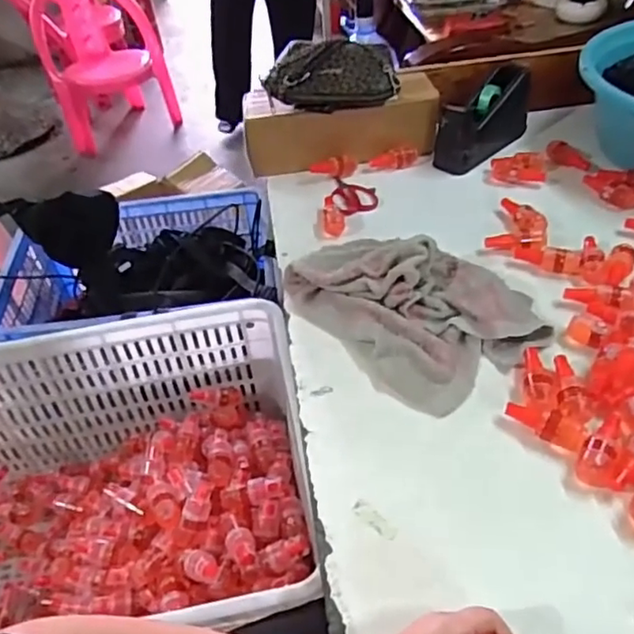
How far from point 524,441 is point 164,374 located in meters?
0.543

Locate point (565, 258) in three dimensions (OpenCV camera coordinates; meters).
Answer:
(0.309, -0.073, 0.746)

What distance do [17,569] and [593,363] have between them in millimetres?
847

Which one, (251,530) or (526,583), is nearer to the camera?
(526,583)

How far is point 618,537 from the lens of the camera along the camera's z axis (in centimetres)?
51.2

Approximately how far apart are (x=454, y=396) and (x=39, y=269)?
0.963m

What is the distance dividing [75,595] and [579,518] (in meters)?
0.626

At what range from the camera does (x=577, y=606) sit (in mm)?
478

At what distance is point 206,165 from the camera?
1.953 m

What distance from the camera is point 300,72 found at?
898mm

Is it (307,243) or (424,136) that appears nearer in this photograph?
(307,243)

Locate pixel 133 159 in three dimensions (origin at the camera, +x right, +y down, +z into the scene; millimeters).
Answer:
(-816, -703, 2681)

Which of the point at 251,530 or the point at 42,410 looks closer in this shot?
the point at 251,530

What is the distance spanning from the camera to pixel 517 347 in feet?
2.195

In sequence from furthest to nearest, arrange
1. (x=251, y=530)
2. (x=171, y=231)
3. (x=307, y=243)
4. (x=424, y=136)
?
(x=171, y=231), (x=424, y=136), (x=307, y=243), (x=251, y=530)

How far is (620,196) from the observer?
2.758 ft

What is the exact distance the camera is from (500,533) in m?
0.533

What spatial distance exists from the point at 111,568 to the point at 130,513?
7.1cm

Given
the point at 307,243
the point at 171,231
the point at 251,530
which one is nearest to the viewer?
the point at 251,530

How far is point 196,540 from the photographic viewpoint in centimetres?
74.3

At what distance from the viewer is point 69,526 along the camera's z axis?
35.43 inches

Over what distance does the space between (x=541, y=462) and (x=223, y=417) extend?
20.38 inches

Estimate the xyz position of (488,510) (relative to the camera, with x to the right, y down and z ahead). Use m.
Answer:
(0.157, 0.177, 0.550)
